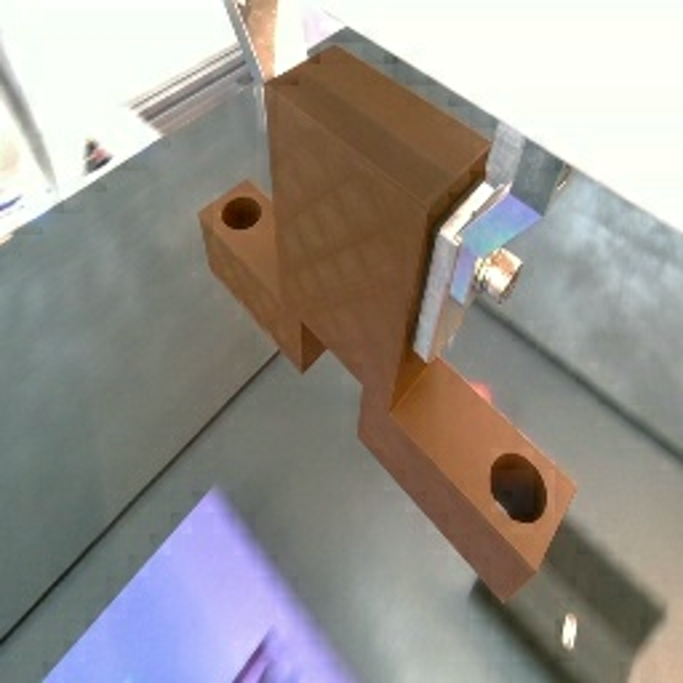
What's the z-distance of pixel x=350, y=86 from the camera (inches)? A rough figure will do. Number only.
5
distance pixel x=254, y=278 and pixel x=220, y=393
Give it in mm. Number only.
271
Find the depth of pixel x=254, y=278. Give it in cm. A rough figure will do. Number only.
20
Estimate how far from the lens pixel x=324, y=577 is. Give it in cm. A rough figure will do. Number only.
37
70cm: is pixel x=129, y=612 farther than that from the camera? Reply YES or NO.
NO
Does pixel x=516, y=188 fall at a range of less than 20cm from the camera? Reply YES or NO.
YES
